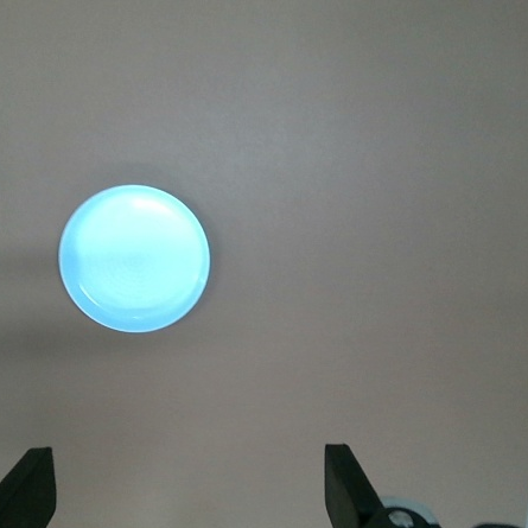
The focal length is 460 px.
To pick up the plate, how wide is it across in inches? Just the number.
7.5
